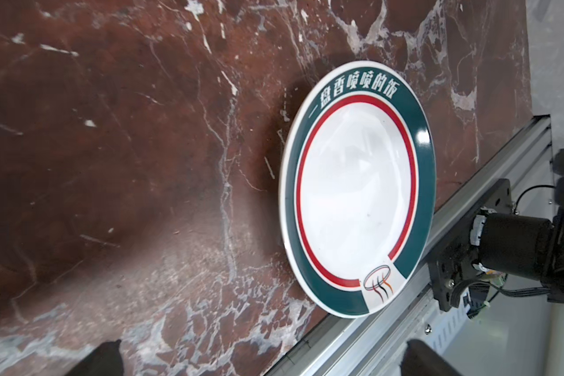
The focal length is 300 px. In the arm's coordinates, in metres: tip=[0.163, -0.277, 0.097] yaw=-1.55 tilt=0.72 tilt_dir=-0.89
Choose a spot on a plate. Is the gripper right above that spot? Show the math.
Plate: at (357, 173)
Going straight down, the gripper lands at: (171, 277)
Error right in the picture ≈ 0.152 m
Error up in the picture ≈ 0.054 m
Picture right, in the arm's axes = (cos(yaw), sin(yaw)) = (cos(-1.55), sin(-1.55)) = (0.021, -1.000)
Picture up, in the arm's axes = (-sin(yaw), cos(yaw)) = (1.000, 0.021)
Move = error right * picture right + error up * picture up = 0.152 * (0.021, -1.000) + 0.054 * (1.000, 0.021) = (0.057, -0.151) m
New position = tip + move = (0.163, -0.277) + (0.057, -0.151) = (0.220, -0.428) m
Length of the move = sqrt(0.057^2 + (-0.151)^2) = 0.161 m
Lined up (within 0.02 m)? 0.161 >= 0.02, so no
